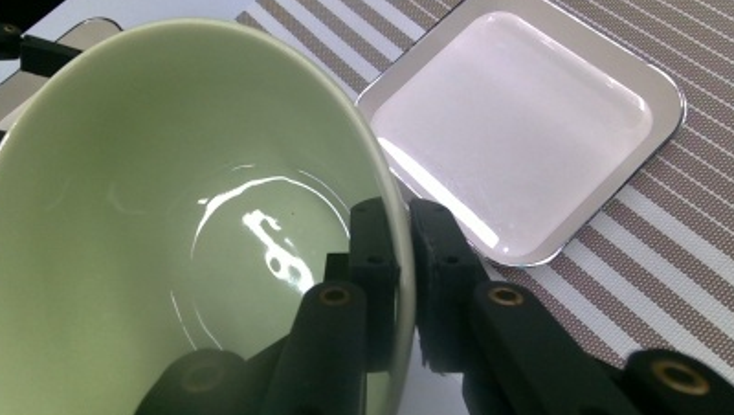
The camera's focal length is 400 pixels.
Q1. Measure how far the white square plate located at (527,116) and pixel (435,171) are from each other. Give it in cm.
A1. 6.8cm.

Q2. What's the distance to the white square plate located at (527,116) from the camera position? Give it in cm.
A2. 25.4cm.

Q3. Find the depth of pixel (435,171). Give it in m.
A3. 0.253m.

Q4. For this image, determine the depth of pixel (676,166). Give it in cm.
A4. 23.1cm.

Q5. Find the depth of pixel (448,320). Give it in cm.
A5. 7.8cm.

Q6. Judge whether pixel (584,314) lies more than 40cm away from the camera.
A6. No.

